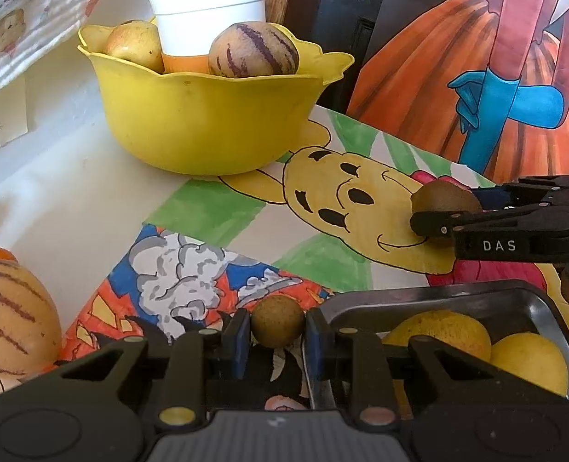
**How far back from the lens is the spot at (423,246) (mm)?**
263 mm

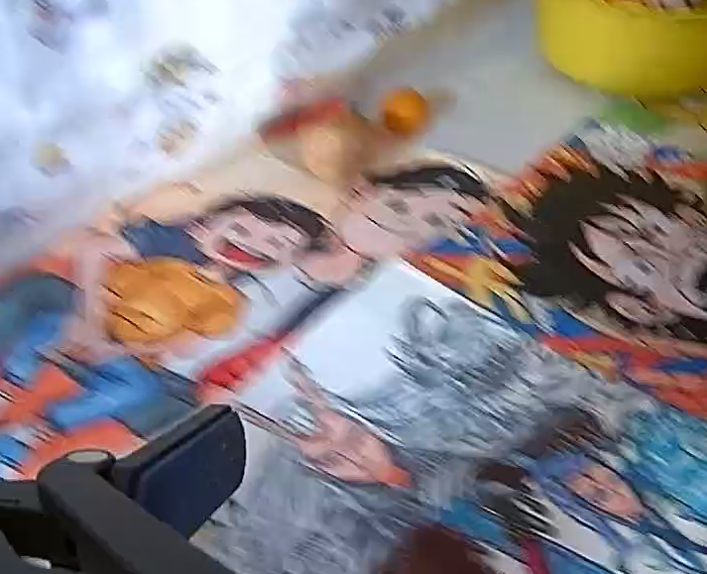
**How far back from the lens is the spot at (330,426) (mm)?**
312 mm

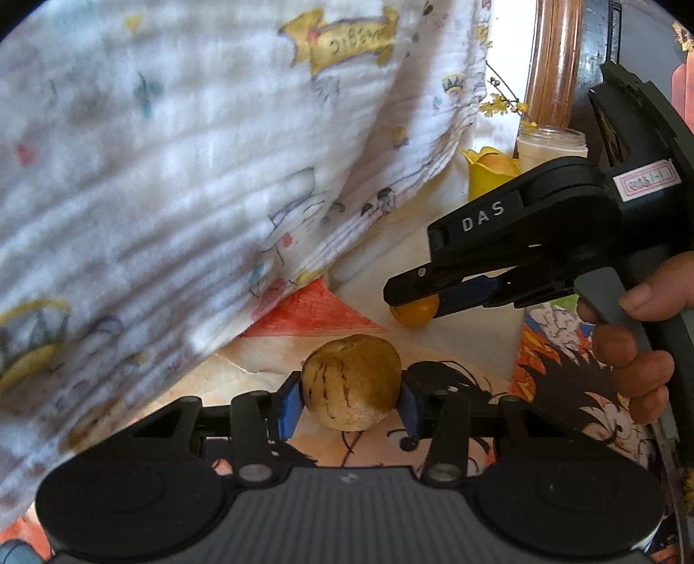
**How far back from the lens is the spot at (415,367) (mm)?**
200 mm

